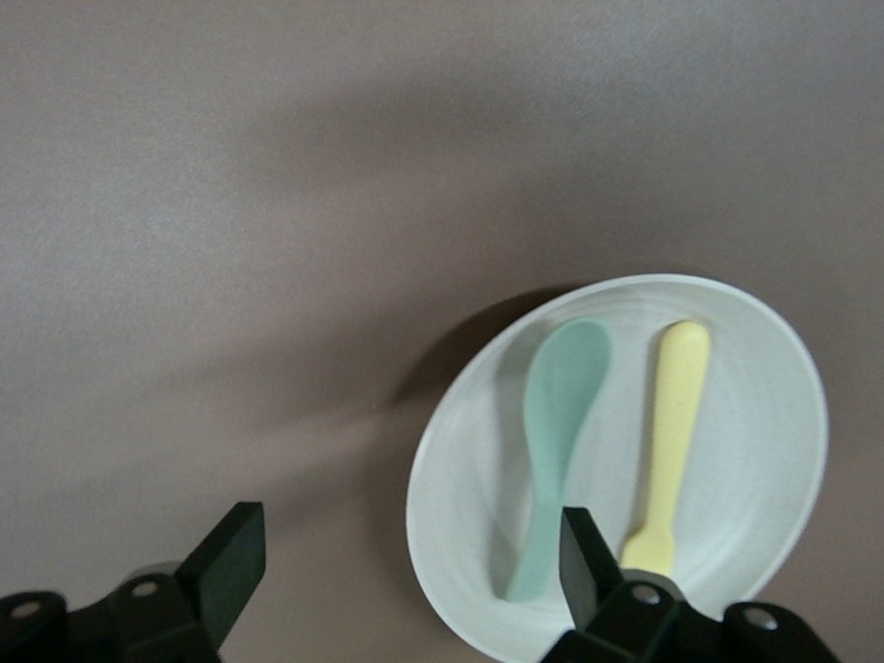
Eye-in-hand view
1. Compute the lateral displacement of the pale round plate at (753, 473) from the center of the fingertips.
About 16.6 centimetres to the right, I think.
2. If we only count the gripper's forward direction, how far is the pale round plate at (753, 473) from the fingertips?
Approximately 10.5 centimetres.
